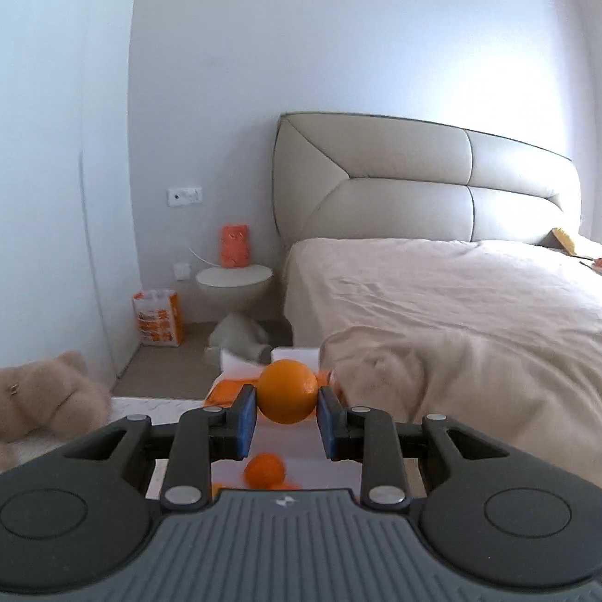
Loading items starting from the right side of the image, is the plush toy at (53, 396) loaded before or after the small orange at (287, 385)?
After
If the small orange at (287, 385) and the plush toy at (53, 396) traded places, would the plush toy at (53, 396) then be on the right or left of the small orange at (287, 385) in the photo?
Right
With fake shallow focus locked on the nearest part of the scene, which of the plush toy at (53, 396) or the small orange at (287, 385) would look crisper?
The small orange
